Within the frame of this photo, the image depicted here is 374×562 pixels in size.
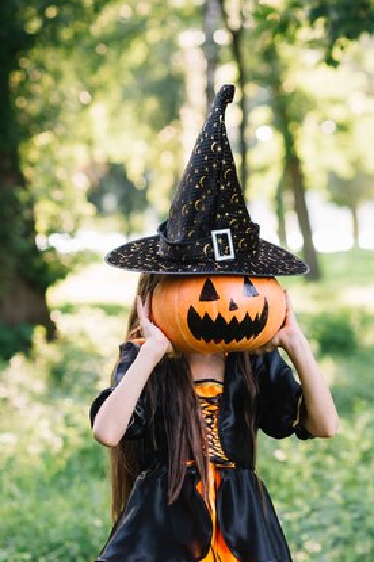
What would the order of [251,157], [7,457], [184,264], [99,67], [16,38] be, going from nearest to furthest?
[184,264]
[7,457]
[16,38]
[99,67]
[251,157]

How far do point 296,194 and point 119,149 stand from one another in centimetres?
410

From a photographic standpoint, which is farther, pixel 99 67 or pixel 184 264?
pixel 99 67

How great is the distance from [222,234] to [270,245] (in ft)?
0.98

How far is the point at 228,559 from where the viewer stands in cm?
300

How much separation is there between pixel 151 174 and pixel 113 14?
15.1 m

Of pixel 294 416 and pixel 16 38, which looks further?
pixel 16 38

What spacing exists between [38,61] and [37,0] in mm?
906

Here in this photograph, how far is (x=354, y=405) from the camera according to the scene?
9060mm

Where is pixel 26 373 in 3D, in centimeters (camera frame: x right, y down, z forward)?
(-172, 99, 1072)

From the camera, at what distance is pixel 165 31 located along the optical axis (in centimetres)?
1929

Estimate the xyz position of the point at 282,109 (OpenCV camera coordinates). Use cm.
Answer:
(192, -345, 2023)

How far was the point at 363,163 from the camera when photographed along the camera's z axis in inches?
935

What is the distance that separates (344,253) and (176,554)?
111ft

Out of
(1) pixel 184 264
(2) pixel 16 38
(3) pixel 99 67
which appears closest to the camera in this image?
(1) pixel 184 264

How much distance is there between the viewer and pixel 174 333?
3010 mm

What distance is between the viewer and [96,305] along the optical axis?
2046cm

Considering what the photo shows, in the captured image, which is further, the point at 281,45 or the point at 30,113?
the point at 281,45

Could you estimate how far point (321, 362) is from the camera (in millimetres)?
12387

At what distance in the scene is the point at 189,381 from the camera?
122 inches

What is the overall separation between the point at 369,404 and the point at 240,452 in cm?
652

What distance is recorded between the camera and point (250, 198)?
92.5 feet

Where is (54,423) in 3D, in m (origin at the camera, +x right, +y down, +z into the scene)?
(-1.06, 1.14, 7.98)
